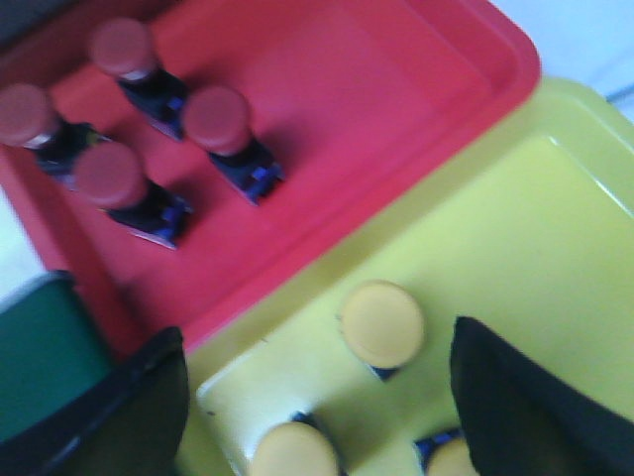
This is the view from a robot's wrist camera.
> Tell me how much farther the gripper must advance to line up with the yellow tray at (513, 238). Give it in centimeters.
Approx. 19 centimeters.
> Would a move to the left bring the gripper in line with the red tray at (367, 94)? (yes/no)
No.
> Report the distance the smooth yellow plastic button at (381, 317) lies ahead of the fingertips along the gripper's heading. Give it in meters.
Approx. 0.10 meters.
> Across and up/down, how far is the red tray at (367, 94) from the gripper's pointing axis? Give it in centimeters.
3 centimeters to the right, 4 centimeters up.
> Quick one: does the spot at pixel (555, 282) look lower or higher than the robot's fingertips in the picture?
Higher.
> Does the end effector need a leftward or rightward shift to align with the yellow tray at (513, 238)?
Right.
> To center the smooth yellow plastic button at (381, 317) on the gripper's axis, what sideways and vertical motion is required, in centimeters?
3 centimeters to the right, 5 centimeters down.
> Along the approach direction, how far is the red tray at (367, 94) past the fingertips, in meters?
Approx. 0.26 meters.
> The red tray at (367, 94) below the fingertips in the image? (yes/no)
No.
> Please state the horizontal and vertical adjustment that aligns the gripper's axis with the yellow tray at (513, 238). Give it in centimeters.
12 centimeters to the right, 4 centimeters down.
